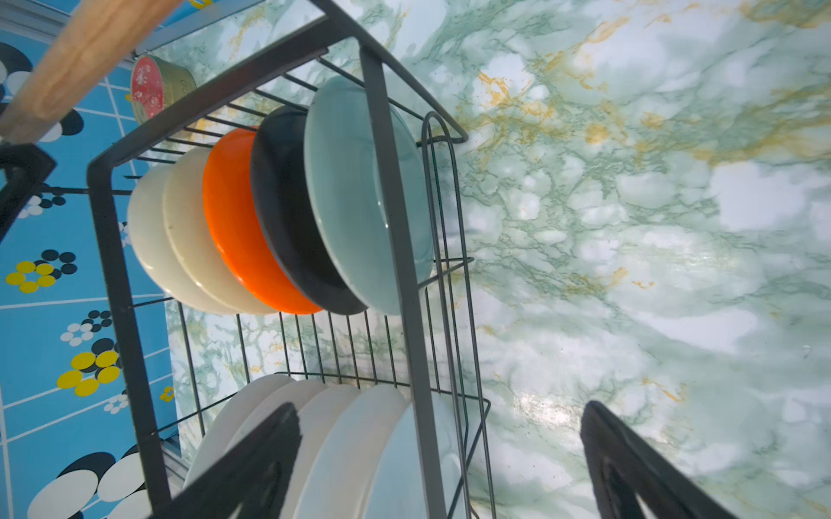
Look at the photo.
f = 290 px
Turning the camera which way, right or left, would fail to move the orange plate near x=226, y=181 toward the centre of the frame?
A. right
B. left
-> A
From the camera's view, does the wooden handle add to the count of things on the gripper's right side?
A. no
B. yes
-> A
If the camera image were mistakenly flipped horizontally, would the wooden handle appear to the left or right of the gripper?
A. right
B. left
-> A
